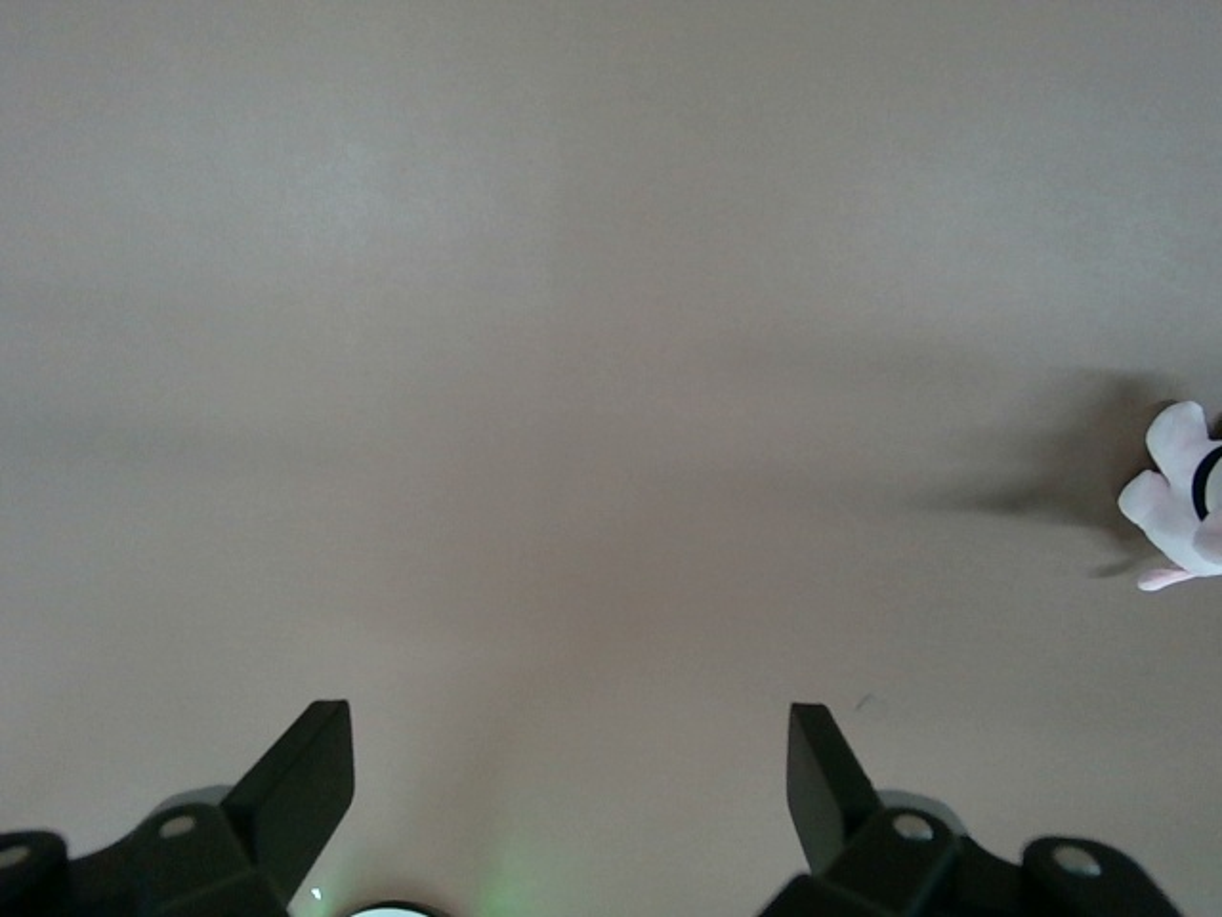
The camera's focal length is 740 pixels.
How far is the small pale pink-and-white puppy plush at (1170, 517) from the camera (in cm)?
54.2
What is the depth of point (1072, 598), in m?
0.584
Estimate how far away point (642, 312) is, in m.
0.531
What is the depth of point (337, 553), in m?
0.585
